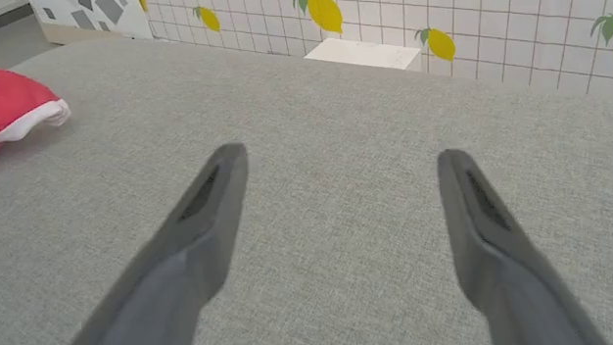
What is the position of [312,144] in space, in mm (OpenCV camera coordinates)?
(5, -20, 343)

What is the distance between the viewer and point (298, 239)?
274mm

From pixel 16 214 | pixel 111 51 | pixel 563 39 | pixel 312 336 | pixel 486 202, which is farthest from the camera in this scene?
pixel 563 39

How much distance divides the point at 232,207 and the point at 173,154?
10.70 inches

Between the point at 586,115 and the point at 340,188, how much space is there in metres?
0.191

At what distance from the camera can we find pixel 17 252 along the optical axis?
30.4cm

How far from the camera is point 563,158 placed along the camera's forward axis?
300 millimetres

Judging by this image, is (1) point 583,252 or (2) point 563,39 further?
(2) point 563,39

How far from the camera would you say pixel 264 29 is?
43.33 inches

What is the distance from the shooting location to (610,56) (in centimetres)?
75.9

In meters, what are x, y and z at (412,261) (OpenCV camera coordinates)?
(0.055, 0.045, 0.252)

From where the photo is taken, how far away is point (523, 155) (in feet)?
1.002

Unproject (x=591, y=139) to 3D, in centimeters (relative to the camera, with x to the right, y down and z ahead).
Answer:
(19.0, -2.2, 31.3)

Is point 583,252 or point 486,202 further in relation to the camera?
point 583,252

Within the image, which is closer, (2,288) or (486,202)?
(486,202)

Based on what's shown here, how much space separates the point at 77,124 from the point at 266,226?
0.743 feet

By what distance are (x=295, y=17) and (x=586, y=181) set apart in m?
0.851

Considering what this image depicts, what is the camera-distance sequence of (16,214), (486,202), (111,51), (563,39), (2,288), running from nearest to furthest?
(486,202) < (2,288) < (16,214) < (111,51) < (563,39)

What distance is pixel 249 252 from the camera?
272 mm

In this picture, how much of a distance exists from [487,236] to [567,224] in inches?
8.05

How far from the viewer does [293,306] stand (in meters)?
0.243

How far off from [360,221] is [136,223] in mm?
137

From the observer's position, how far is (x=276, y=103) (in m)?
0.399
